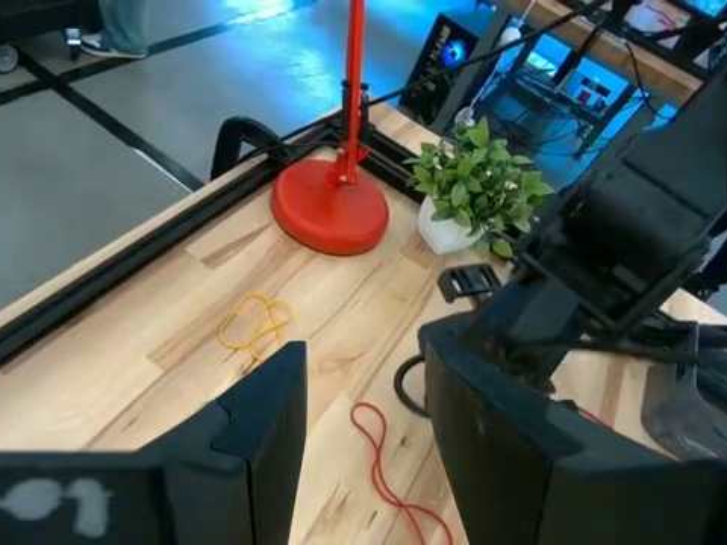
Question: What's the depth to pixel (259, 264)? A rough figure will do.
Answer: 531 mm

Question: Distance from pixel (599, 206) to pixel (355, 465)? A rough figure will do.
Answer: 283 mm

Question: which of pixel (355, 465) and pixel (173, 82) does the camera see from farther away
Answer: Pixel (173, 82)

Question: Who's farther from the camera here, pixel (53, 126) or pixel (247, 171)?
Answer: Pixel (53, 126)

